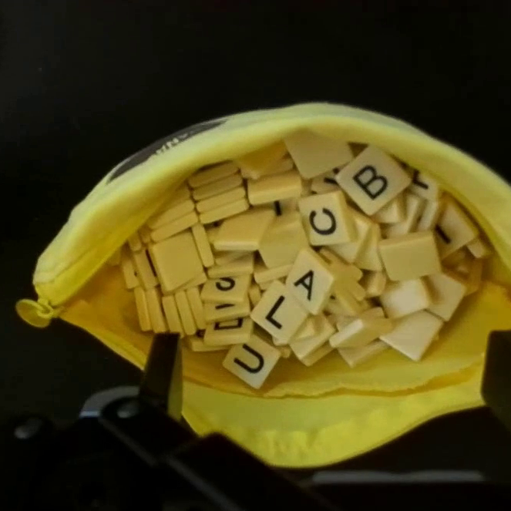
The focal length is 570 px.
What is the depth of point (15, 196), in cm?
24.2
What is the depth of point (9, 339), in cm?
27.8
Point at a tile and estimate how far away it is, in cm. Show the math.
Location: (371, 178)
Edge pixels: (355, 158), (390, 200)
Size in the image = sqrt((390 - 355)**2 + (200 - 158)**2) = 55 px
Actual size ~ 1.9 cm
Depth = focal length * actual size / size in the image = 570 * 1.9 / 55 = 19.7 cm
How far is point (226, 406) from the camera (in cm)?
22.4
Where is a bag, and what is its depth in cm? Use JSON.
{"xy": [327, 409], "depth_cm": 21.5}
